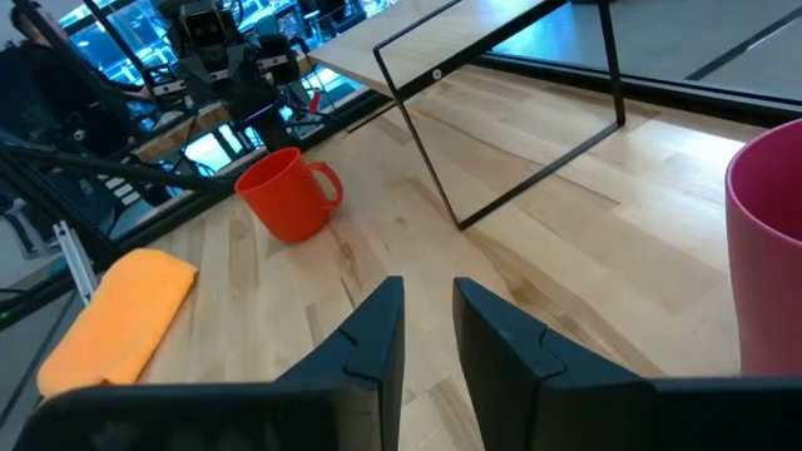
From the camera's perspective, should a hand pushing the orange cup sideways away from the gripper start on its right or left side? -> right
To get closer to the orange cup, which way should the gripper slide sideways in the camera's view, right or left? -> left
